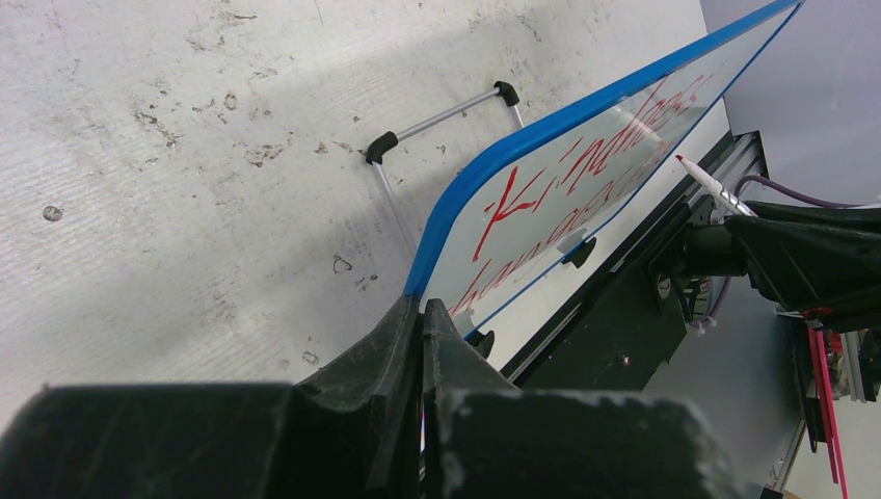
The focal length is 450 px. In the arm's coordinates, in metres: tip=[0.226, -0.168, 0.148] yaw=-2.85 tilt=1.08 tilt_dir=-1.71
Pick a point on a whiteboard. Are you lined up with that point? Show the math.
Whiteboard: at (536, 163)
Where the gripper would land, going straight down: (282, 292)
Error right in the image ≈ 0.017 m
Error up in the image ≈ 0.043 m
Image right, in the arm's axes = (cos(yaw), sin(yaw)) = (cos(-2.85), sin(-2.85)) = (-0.958, -0.287)
Image up, in the arm's axes = (-sin(yaw), cos(yaw)) = (0.287, -0.958)
Move = error right × image right + error up × image up = 0.017 × (-0.958, -0.287) + 0.043 × (0.287, -0.958) = (-0.004, -0.046) m
Target = tip + move = (0.226, -0.168) + (-0.004, -0.046) = (0.222, -0.214) m
Length of the move = √((-0.004)² + (-0.046)²) = 0.046 m
Lined up (within 0.02 m)? 0.046 ≥ 0.02, so no
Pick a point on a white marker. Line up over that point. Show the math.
White marker: at (726, 198)
Where the gripper would land, going straight down: (282, 292)
Error right in the image ≈ 0.294 m
Error up in the image ≈ 0.072 m
Image right, in the arm's axes = (cos(yaw), sin(yaw)) = (cos(-2.85), sin(-2.85)) = (-0.958, -0.287)
Image up, in the arm's axes = (-sin(yaw), cos(yaw)) = (0.287, -0.958)
Move = error right × image right + error up × image up = 0.294 × (-0.958, -0.287) + 0.072 × (0.287, -0.958) = (-0.261, -0.153) m
Target = tip + move = (0.226, -0.168) + (-0.261, -0.153) = (-0.035, -0.321) m
Length of the move = √((-0.261)² + (-0.153)²) = 0.303 m
Lined up already (within 0.02 m)? 0.303 ≥ 0.02, so no
